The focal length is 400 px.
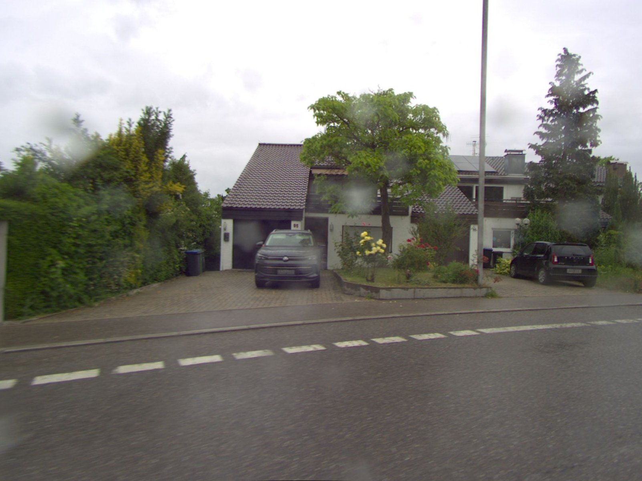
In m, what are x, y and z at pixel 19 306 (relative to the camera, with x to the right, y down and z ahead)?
(-5.05, 1.06, 6.40)

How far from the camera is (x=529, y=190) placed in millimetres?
21526

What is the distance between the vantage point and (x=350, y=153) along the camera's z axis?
43.1ft

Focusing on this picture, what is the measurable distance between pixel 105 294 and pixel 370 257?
247 inches

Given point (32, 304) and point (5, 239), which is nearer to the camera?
point (5, 239)

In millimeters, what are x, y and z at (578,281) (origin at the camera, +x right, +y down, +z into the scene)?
(8746, 1339, 13852)

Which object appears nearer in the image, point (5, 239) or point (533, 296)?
point (5, 239)

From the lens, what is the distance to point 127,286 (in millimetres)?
9922

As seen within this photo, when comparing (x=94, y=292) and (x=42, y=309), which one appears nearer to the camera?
(x=42, y=309)

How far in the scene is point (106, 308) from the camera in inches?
272

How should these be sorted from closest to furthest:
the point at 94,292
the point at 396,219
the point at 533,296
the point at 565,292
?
the point at 94,292, the point at 533,296, the point at 565,292, the point at 396,219

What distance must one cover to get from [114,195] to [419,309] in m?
7.63

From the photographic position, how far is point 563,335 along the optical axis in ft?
20.9

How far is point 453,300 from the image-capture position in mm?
9348

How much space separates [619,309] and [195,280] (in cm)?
1067

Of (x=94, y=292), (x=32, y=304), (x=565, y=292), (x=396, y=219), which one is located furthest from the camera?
(x=396, y=219)

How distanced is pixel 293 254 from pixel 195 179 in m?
7.92

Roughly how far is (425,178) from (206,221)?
30.9 ft

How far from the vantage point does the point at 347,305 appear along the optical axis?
25.9ft

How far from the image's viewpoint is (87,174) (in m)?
10.1

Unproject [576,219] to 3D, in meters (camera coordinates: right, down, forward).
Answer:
(12.34, -0.97, 19.68)

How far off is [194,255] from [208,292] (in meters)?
5.91

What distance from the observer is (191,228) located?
1611 cm
